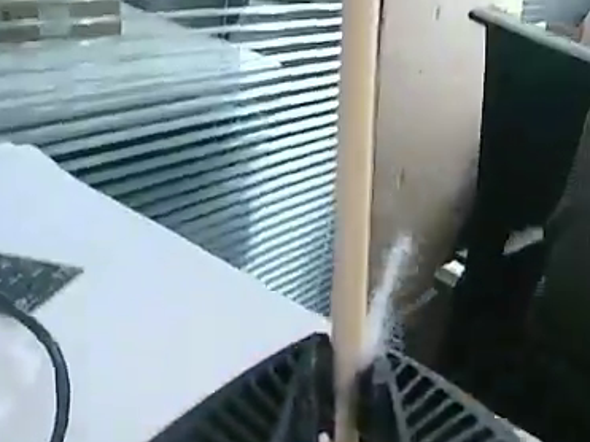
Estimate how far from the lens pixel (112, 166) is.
35.1 inches
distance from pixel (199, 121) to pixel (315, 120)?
9.3 inches
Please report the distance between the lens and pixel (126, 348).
17.5 inches
